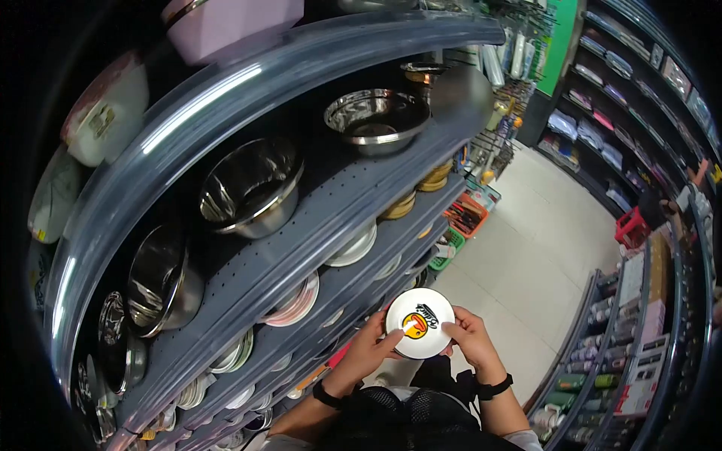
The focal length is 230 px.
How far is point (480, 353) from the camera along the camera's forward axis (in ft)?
1.073

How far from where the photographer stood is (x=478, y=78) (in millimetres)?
460

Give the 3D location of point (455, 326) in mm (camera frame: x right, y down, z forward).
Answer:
(138, 168, 385)

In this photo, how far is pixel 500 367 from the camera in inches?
12.72

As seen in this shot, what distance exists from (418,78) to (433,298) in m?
0.445

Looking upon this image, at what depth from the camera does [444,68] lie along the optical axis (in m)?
0.434

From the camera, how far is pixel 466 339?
0.338 meters

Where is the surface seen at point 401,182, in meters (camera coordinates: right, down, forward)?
(0.037, -0.090, 0.392)

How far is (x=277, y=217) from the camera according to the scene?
0.320 metres

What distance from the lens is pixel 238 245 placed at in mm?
319

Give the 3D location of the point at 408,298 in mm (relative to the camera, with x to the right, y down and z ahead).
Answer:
(53, 117, 412)

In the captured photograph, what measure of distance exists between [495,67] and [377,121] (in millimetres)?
452

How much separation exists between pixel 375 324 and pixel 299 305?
171 mm

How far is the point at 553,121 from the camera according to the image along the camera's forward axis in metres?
1.959

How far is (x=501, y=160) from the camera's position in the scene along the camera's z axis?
132.3cm
